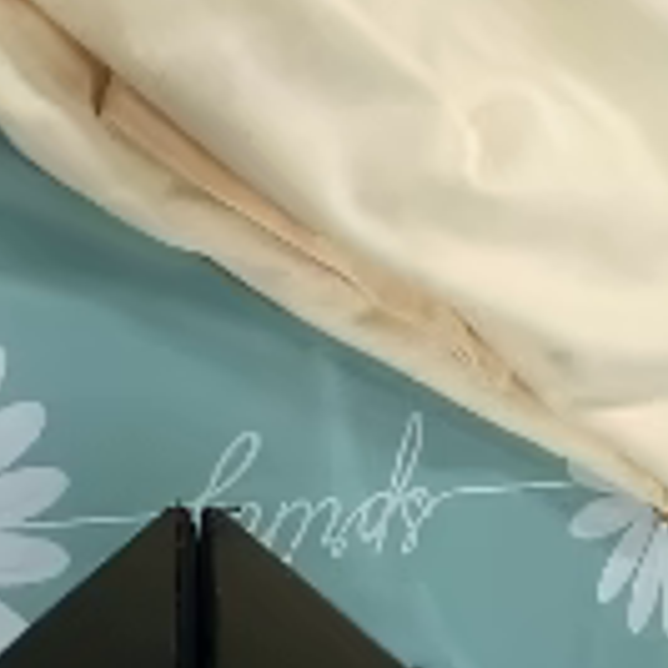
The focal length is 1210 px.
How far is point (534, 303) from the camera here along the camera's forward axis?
393mm

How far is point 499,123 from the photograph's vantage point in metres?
0.391

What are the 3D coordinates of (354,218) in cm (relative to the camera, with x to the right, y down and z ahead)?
(0.6, -3.3, 34.8)

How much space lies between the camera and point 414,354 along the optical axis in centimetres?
38.6

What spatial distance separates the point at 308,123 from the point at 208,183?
0.032 m

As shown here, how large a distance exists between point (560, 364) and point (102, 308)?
0.508 ft

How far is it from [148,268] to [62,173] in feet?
0.123

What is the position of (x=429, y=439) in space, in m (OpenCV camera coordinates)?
(0.031, 0.035, 0.399)

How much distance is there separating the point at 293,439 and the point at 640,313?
0.135 m

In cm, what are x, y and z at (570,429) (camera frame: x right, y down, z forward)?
(8.1, 3.3, 42.8)

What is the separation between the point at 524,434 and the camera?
1.380 ft

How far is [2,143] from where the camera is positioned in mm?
315

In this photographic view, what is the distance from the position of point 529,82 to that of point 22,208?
0.585 ft

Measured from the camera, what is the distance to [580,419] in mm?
422

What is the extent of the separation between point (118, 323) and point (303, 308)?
0.196 ft

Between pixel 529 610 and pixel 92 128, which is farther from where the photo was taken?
pixel 529 610

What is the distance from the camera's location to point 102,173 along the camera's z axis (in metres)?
0.324

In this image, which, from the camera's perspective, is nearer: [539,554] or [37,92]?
[37,92]

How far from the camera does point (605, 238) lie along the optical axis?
1.362ft

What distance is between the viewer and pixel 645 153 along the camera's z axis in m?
0.435

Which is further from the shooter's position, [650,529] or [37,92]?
[650,529]
